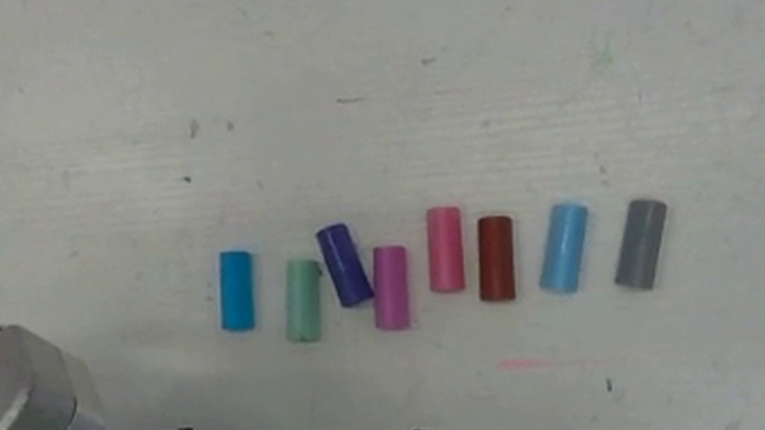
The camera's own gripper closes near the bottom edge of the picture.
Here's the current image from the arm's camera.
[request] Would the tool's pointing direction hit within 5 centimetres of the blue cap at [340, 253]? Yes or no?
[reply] no
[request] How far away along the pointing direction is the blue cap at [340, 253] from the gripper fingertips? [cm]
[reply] 14
